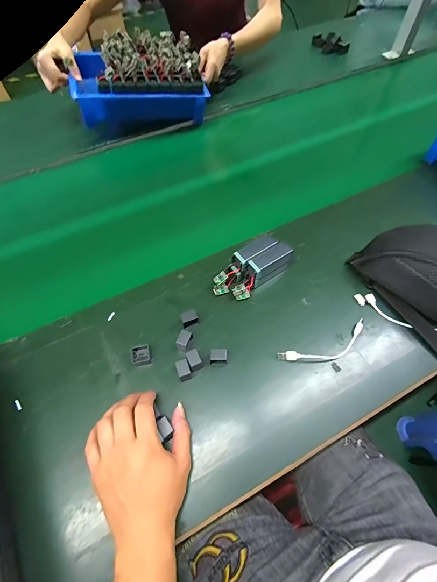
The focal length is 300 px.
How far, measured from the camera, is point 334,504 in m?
0.495

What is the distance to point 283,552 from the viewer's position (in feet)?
1.456

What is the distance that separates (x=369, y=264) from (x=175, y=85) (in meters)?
0.570

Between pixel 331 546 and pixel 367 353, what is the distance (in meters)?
0.276

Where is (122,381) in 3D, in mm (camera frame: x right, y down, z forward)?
(-135, 127, 424)

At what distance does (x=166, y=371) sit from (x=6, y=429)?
0.210 meters

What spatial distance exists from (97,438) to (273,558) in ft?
1.063

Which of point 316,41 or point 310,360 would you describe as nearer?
point 310,360

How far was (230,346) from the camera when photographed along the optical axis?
0.450 metres

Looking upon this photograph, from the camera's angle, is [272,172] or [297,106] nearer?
[272,172]

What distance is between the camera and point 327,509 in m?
0.500

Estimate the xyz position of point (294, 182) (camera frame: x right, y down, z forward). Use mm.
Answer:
(222, -315, 878)

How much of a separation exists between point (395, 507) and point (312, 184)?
0.786 meters

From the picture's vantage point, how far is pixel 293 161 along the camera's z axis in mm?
855

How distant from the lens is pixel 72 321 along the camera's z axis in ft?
1.524

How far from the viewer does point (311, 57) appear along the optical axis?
95.1cm

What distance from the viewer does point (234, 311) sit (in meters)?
0.475

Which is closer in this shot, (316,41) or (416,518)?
(416,518)

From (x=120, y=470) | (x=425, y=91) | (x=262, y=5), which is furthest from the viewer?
(x=425, y=91)

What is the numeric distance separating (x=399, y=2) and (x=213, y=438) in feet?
5.175

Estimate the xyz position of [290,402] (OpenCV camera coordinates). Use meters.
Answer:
(0.101, 0.155, 0.422)

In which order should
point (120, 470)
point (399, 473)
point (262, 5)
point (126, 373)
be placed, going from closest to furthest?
point (120, 470) < point (126, 373) < point (399, 473) < point (262, 5)

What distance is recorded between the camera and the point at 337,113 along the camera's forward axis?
38.82 inches
